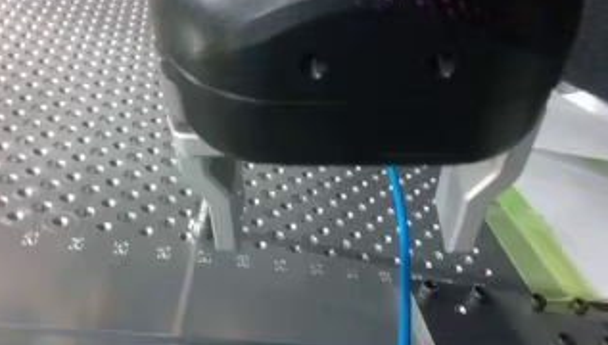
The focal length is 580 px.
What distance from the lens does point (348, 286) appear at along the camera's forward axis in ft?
0.986

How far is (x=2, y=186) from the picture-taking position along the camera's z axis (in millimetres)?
293

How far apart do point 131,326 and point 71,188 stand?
0.330ft

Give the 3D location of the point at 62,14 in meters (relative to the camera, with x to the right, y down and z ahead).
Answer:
(-0.205, -0.134, 0.505)

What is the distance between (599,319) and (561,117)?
16.24 inches

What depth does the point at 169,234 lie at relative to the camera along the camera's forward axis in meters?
0.296

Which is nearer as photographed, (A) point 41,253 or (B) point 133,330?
(B) point 133,330

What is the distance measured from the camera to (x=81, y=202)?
11.81 inches

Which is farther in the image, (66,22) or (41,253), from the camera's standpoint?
(66,22)

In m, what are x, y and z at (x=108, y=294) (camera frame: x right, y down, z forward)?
(-0.085, 0.053, 0.252)

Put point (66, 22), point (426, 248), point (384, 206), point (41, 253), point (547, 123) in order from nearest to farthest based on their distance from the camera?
point (41, 253), point (426, 248), point (384, 206), point (66, 22), point (547, 123)

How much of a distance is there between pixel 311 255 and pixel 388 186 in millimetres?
110

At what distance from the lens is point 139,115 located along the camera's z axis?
0.391 meters

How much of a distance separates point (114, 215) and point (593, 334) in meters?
0.270

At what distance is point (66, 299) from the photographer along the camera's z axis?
0.243 metres

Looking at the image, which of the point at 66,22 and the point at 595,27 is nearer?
the point at 66,22

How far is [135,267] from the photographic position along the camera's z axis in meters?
0.270

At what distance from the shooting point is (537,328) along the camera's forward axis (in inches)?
12.37

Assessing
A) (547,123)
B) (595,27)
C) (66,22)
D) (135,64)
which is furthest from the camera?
(595,27)

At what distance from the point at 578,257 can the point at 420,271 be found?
133 millimetres

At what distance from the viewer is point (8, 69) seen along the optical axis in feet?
1.299

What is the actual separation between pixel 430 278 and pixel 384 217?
0.056 m

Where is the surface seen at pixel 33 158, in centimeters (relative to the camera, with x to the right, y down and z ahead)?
(-14.8, -0.8, 32.1)
